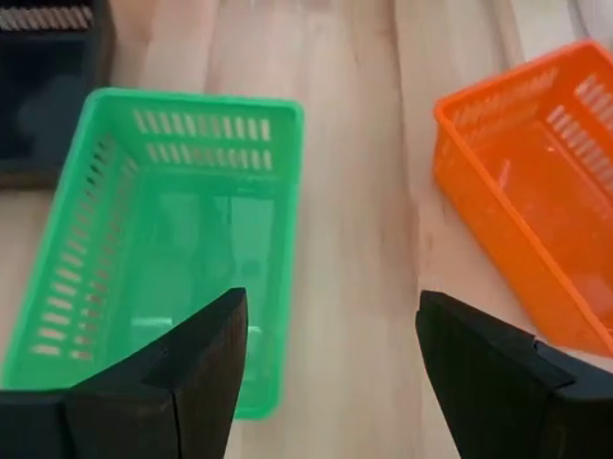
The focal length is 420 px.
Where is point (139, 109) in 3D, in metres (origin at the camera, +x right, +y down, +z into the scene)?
(-0.089, -0.065, 0.220)

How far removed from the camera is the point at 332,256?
244 millimetres

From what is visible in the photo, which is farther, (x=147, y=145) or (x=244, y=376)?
(x=147, y=145)

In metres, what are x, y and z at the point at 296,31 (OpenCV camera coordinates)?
(-0.007, -0.148, 0.310)

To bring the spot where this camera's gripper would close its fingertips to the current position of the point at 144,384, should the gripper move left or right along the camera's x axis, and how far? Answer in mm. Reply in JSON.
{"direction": "left", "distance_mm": 32}

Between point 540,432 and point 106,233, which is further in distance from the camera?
point 106,233

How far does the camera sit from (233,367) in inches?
3.42

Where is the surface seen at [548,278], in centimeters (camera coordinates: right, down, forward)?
(11.2, 2.3, 19.2)

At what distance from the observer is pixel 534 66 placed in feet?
0.756

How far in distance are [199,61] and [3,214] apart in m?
0.163

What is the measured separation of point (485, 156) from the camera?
27.1cm

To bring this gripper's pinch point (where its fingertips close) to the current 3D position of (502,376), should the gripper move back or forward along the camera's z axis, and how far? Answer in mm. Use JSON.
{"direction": "back", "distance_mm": 38}

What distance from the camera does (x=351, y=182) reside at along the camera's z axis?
0.862 ft

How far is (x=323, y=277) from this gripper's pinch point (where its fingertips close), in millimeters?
130

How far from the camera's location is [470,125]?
246 mm

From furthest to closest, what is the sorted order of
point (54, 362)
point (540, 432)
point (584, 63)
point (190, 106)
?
1. point (584, 63)
2. point (190, 106)
3. point (54, 362)
4. point (540, 432)

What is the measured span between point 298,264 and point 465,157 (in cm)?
10.7

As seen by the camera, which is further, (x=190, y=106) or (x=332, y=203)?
(x=332, y=203)

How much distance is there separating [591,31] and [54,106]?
0.396m

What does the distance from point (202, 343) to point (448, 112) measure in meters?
0.195

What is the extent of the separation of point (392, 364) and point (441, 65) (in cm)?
21.3

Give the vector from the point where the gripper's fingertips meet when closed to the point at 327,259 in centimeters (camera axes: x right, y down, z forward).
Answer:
(0.3, -0.2, 13.4)

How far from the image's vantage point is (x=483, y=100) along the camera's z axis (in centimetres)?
23.1

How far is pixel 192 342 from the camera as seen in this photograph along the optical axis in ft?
0.238

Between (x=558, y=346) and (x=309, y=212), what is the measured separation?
15.3cm

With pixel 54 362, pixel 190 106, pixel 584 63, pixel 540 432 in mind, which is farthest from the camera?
pixel 584 63

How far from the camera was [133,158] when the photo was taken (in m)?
0.251
